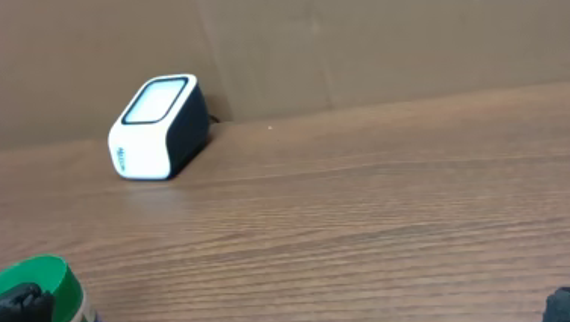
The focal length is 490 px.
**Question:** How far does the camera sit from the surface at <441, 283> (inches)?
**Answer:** 13.4

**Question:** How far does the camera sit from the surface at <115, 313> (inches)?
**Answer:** 16.0

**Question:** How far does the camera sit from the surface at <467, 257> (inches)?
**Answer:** 14.0

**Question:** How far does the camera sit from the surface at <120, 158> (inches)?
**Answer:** 23.7

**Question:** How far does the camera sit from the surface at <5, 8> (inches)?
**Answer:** 29.1

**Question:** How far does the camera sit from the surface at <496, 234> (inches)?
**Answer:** 14.4

